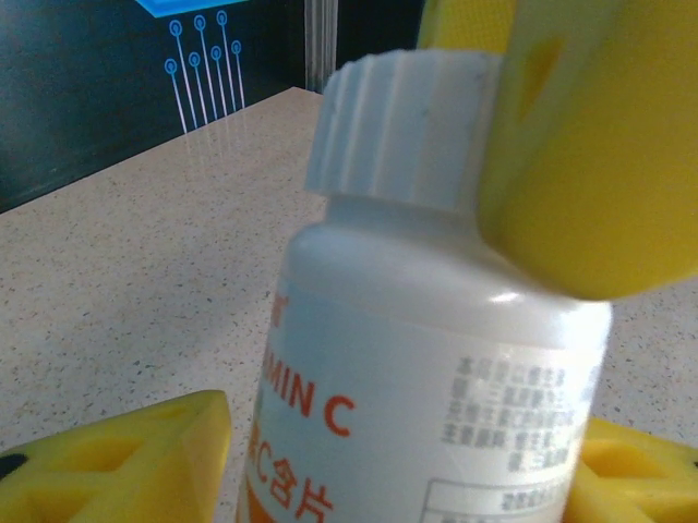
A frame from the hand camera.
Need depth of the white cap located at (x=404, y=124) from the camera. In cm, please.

4.2 cm.

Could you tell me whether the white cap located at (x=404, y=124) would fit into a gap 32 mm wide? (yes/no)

Yes.

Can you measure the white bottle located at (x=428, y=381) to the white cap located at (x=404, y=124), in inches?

1.0 in.

